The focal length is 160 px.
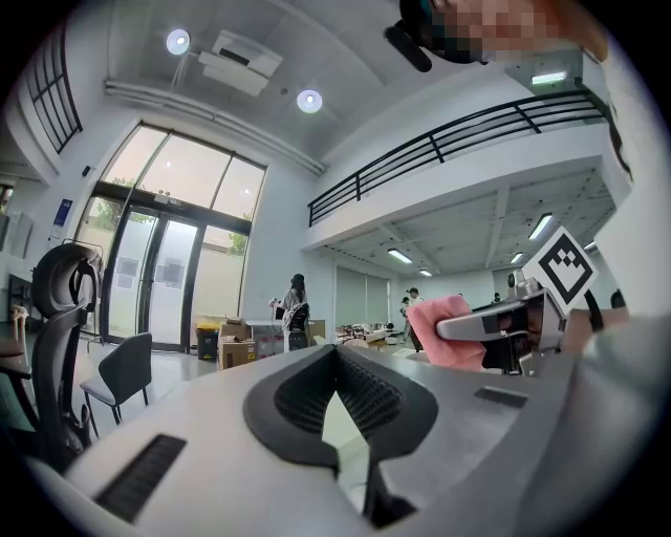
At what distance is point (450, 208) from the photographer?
218.3 cm

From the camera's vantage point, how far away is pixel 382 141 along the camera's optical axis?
110.88 inches

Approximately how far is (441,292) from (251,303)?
21.956 ft

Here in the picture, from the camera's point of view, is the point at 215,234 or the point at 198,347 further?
the point at 215,234

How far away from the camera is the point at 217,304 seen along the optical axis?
2.60 metres

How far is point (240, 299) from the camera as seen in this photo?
2.82m

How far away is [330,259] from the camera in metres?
4.46

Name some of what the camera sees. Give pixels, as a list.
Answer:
- cloth (449, 349)

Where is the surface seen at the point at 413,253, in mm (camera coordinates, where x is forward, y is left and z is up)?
(4234, -2291, 437)

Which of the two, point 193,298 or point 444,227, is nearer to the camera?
point 193,298

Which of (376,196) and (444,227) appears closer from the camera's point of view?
(376,196)

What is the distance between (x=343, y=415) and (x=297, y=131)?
5.74 metres

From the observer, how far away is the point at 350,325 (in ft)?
15.55

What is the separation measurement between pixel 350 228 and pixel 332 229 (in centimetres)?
46.2

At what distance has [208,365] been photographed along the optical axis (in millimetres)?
1864

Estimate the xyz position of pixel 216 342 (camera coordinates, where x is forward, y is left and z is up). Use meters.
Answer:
(2.180, 1.967, -1.248)

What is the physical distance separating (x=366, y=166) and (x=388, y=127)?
1.22m

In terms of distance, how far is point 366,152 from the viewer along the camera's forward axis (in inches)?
121.93
